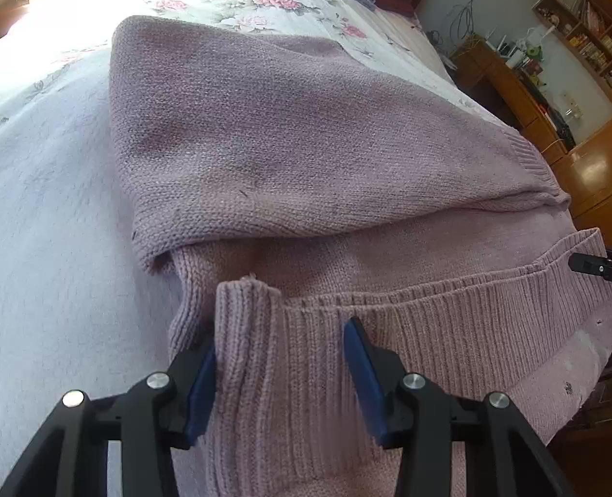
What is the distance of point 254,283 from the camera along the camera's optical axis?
103mm

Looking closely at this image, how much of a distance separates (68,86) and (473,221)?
33.5 centimetres

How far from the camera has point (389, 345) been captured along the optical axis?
13.6 cm

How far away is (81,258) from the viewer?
10.7cm

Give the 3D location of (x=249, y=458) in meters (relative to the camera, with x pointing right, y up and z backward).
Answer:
(-0.019, -0.076, -0.087)

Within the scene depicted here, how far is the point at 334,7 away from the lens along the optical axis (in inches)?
28.58

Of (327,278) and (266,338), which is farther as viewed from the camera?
(327,278)

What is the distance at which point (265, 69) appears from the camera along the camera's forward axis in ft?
0.496

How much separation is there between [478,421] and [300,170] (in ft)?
0.446

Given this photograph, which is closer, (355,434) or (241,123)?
(355,434)

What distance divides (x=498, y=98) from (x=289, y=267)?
2.487 meters

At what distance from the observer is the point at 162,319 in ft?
0.357

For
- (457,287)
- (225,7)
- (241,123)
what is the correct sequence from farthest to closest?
(225,7) > (457,287) > (241,123)

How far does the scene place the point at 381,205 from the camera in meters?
0.161

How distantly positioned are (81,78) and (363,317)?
0.857 ft

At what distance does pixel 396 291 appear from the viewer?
0.509 ft

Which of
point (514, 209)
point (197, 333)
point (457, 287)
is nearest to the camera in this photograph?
point (197, 333)

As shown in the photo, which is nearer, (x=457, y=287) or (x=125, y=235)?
(x=125, y=235)

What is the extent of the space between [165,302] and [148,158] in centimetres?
6.5

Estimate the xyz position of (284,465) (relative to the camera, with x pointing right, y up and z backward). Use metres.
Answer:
(-0.007, -0.084, -0.094)

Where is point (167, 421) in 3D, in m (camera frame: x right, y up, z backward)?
(-0.035, -0.044, -0.061)

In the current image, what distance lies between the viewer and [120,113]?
115mm

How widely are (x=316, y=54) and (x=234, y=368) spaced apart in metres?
0.250
